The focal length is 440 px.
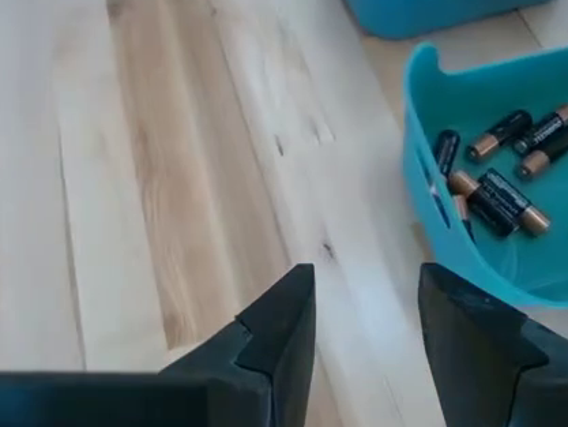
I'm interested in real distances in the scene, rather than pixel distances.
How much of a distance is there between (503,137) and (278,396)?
261 millimetres

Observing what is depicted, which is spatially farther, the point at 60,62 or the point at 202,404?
the point at 60,62

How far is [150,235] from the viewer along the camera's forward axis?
0.275 metres

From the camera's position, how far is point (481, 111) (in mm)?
277

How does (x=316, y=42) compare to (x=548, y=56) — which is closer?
(x=548, y=56)

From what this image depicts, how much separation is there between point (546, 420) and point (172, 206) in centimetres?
25.3

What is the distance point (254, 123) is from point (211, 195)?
5.9 cm

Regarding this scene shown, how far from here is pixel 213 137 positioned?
0.301 m

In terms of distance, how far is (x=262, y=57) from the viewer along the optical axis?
0.326m

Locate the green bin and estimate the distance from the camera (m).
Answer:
(563, 274), 0.244 m

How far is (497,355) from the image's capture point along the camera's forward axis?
0.063 m

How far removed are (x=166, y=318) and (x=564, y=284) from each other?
22.7cm

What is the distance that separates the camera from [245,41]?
333mm

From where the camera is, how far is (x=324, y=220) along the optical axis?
0.894 ft

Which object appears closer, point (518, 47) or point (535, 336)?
point (535, 336)

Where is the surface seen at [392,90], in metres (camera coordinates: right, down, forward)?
(0.077, -0.087, 0.309)

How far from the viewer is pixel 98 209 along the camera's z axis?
0.284m

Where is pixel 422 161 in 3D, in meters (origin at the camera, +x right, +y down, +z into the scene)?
(0.070, -0.026, 0.219)
